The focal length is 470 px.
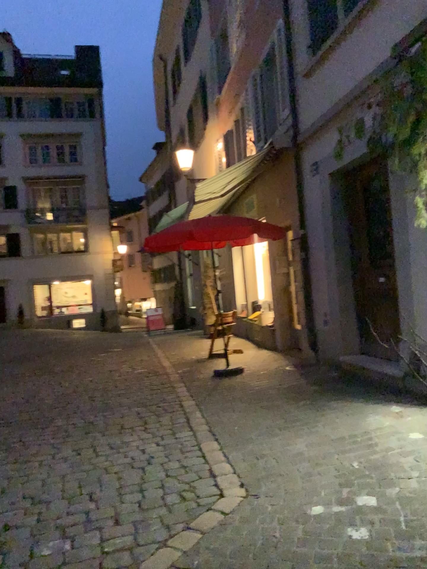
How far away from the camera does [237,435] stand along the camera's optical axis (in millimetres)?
3818

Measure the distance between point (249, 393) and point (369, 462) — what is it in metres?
2.07

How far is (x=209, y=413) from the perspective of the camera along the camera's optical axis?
448cm

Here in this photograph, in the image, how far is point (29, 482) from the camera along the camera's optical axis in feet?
10.8

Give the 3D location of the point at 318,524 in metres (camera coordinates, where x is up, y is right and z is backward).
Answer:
(-1.25, 0.54, -2.40)

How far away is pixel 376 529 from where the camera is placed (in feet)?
7.54

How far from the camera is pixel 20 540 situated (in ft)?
8.36

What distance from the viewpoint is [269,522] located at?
248cm

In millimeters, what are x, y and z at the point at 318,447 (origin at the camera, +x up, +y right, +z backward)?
(-1205, 754, -3379)

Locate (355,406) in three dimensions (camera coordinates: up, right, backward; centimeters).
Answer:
(-112, 124, -411)

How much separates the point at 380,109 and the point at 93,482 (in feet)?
11.7

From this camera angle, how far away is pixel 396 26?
4.10m

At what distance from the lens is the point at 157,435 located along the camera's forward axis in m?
4.05

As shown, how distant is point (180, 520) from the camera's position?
2619 millimetres

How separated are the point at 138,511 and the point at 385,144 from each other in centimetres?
320
